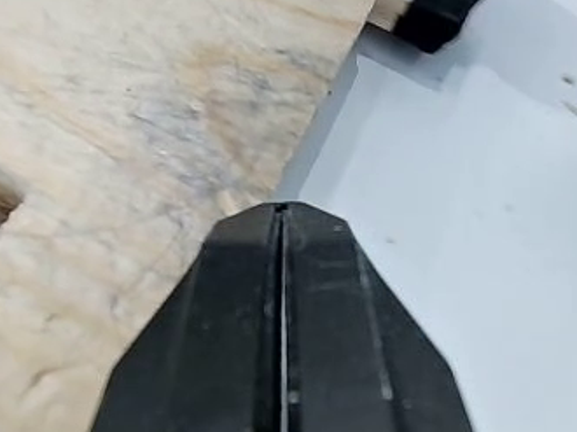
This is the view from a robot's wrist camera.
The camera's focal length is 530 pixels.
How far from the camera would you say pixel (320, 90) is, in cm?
11.5cm

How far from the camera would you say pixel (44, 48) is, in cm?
9.6cm

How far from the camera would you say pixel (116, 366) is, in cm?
6.5cm

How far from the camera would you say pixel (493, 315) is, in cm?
12.5cm

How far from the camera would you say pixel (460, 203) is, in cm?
14.0cm

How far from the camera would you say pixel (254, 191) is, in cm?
9.6cm

